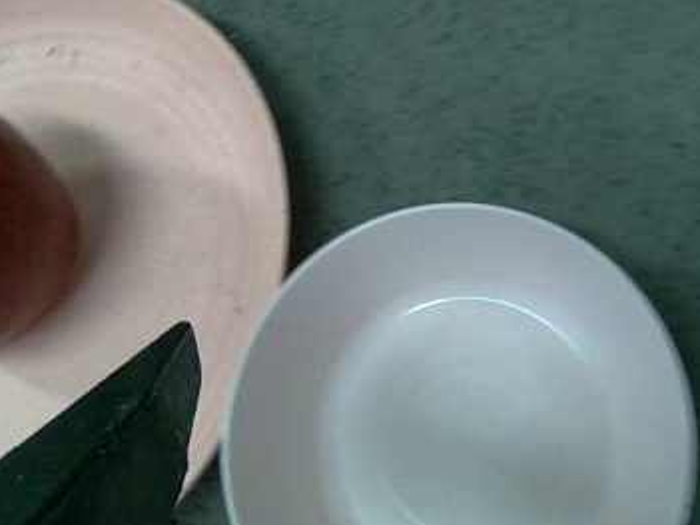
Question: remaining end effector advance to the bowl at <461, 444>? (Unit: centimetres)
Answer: 9.0 centimetres.

